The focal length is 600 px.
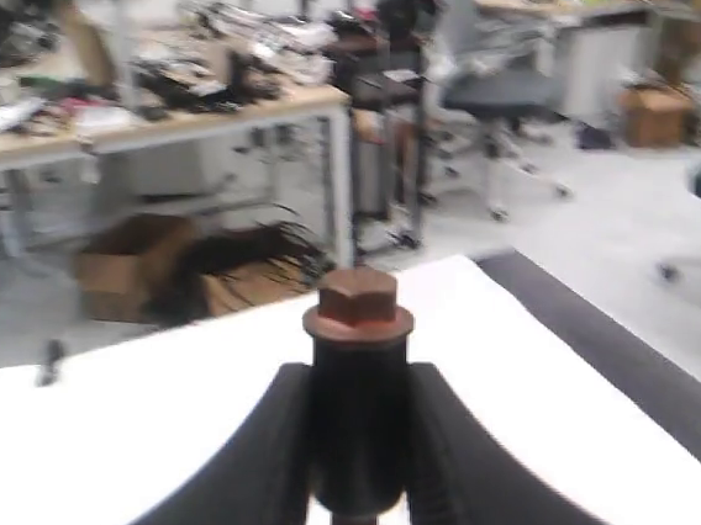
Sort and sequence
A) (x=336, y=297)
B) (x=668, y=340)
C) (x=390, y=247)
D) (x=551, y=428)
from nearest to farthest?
(x=336, y=297), (x=551, y=428), (x=668, y=340), (x=390, y=247)

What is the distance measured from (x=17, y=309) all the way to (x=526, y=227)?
196.6 centimetres

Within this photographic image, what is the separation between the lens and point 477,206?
2.689 meters

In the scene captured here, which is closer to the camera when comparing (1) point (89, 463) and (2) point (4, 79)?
(1) point (89, 463)

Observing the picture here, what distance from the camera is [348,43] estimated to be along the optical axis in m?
1.924

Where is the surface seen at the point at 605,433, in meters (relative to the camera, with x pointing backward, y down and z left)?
(-0.523, 0.146, -0.218)

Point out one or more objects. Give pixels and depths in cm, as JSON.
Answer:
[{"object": "sleeve", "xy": [357, 431], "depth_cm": 10.7}, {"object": "bolt", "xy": [357, 305], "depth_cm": 10.6}]

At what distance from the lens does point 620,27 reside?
3.280 metres

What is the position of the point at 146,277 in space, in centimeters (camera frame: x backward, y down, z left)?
(-201.1, 5.0, 67.4)

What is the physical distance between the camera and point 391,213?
262.3 cm

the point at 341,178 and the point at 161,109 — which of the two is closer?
the point at 161,109

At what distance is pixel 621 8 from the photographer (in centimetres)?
318.3

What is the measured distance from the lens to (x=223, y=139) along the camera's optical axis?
3279mm

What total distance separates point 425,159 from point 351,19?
647 millimetres

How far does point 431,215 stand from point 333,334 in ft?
8.492

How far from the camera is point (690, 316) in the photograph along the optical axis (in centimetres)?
180.9

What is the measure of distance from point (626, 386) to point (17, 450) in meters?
0.574

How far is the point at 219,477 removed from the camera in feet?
0.259
